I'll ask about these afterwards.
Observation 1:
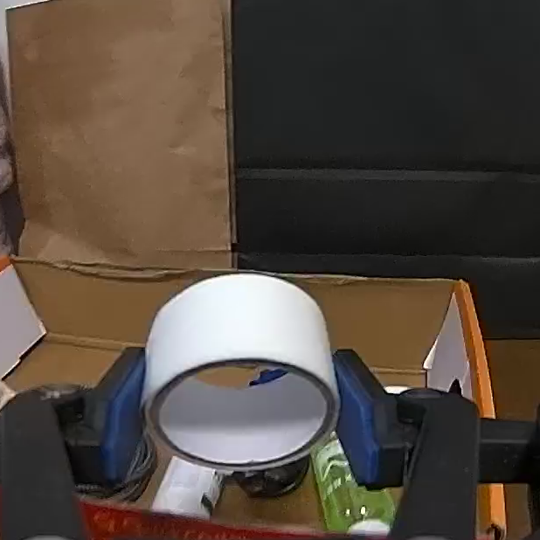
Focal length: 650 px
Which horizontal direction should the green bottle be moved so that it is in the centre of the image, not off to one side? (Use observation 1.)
Left
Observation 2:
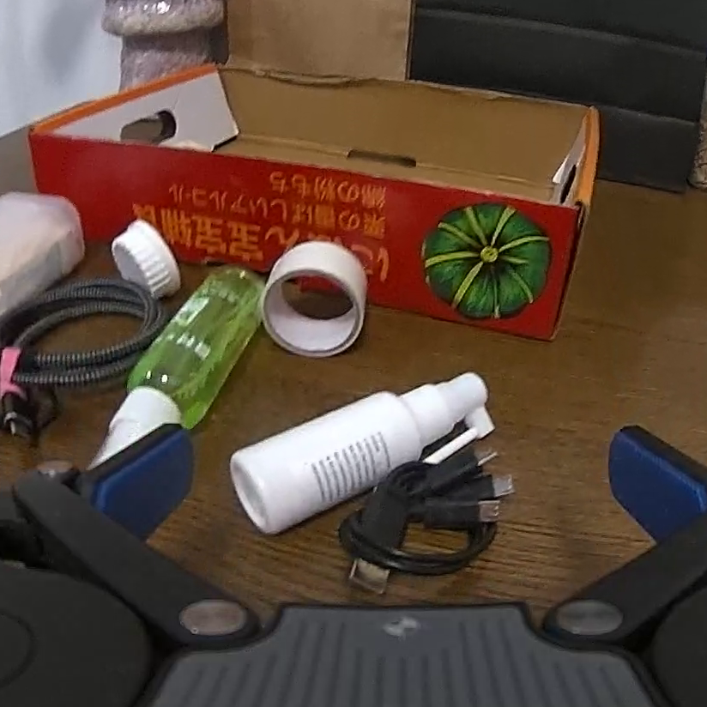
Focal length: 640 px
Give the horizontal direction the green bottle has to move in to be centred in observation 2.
Right
